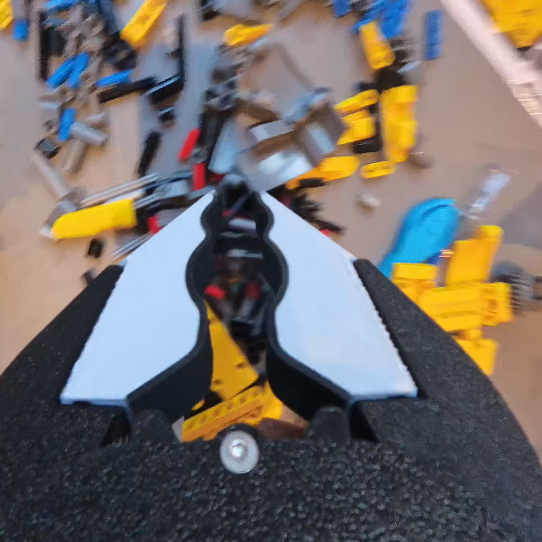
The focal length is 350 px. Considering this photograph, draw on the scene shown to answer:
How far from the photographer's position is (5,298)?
171 millimetres

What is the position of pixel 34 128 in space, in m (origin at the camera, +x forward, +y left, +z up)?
(0.152, 0.117, 0.071)

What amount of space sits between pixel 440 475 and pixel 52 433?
0.198 feet

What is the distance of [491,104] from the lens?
197 millimetres

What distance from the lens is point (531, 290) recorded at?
0.700 feet

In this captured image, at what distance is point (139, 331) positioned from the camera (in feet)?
0.247

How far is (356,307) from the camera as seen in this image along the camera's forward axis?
86 millimetres

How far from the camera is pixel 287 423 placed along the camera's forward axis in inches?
8.52

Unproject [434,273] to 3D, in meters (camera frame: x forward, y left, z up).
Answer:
(0.199, -0.087, 0.001)

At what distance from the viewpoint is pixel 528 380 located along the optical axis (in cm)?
25.5

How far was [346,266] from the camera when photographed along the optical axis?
0.321 feet

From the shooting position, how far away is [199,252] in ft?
0.323

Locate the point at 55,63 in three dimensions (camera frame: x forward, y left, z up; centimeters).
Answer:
(14.5, 10.4, 10.0)
